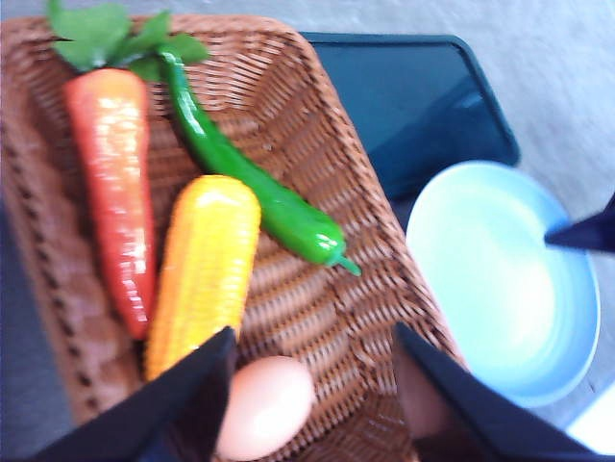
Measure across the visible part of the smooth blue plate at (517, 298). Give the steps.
Actual span ≈ 20.8 cm
Edges: (454, 166), (569, 391)
Span in the image = √((569 − 454)² + (391 − 166)²) = 253 px
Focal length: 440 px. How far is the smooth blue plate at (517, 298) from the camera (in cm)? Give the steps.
Depth = focal length × actual span ÷ span in the image = 440 × 20.8 ÷ 253 = 36.2 cm
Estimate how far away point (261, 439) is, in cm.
21.7
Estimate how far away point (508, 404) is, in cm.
8.2
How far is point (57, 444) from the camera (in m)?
0.071
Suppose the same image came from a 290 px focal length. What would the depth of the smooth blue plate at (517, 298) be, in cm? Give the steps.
Depth = focal length × actual span ÷ span in the image = 290 × 20.8 ÷ 253 = 23.8 cm
